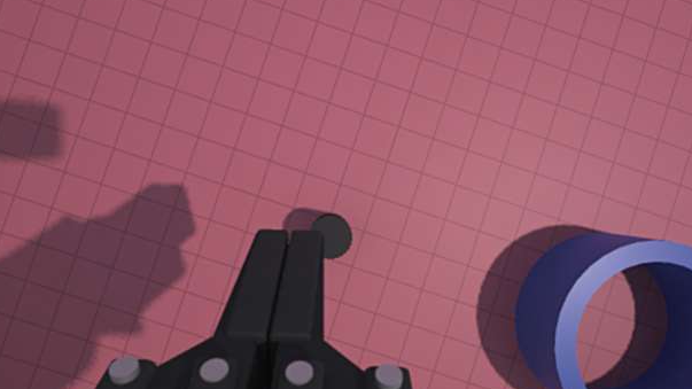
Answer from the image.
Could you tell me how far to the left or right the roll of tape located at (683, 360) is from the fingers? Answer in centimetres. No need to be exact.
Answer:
19 cm to the right
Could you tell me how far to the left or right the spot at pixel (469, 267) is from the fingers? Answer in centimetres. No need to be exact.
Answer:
8 cm to the right
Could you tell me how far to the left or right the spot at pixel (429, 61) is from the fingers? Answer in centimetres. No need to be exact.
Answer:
6 cm to the right
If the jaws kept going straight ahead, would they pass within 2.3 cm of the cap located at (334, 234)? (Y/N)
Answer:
N
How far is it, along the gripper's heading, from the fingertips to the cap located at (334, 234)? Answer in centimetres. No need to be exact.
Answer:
Roughly 9 cm
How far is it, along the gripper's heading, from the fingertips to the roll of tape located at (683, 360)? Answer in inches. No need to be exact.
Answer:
Roughly 3 in
